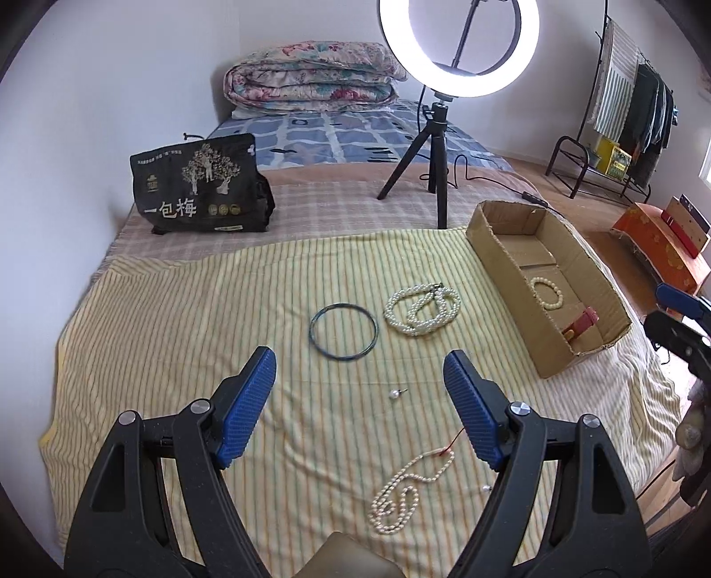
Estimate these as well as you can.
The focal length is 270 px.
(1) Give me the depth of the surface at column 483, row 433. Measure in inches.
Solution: 2.7 inches
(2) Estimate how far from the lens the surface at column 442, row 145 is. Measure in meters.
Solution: 0.361 meters
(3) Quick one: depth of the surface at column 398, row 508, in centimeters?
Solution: 16.6 centimeters
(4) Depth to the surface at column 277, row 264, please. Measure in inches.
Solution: 13.3 inches
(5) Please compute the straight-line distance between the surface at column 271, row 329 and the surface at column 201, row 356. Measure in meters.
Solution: 0.083 meters
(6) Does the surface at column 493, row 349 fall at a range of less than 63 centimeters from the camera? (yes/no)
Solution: yes
